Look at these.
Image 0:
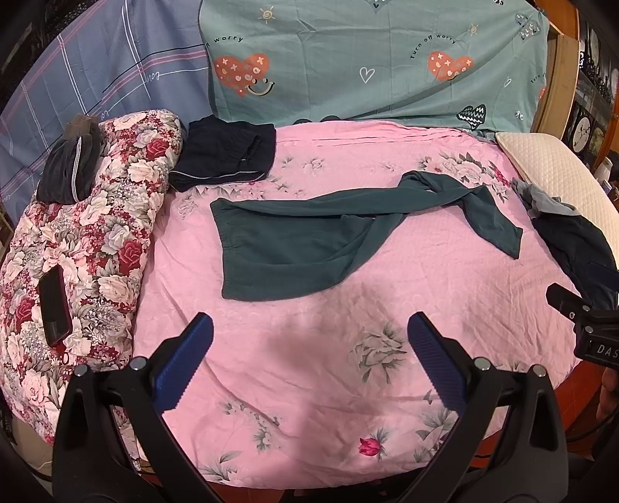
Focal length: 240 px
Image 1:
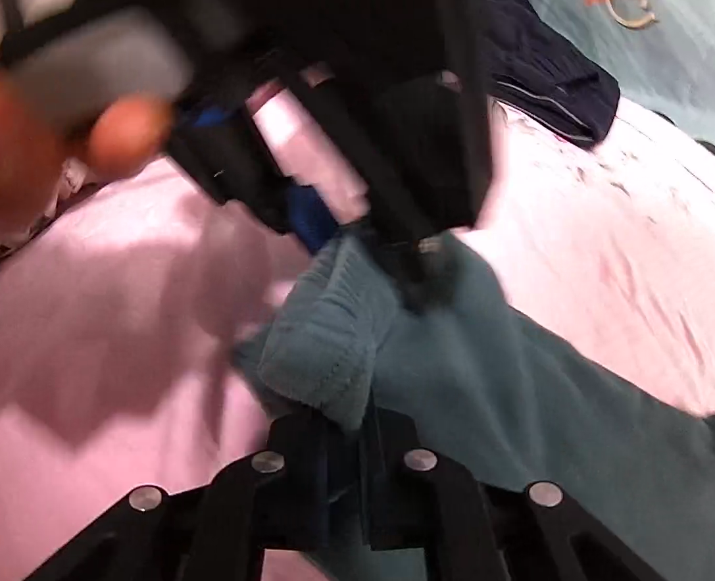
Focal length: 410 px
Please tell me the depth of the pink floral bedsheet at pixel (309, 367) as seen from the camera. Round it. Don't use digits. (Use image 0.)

Twenty-nine centimetres

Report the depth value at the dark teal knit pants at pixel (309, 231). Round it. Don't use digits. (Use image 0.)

Forty-two centimetres

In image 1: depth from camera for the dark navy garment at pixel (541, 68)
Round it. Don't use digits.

Thirty-five centimetres

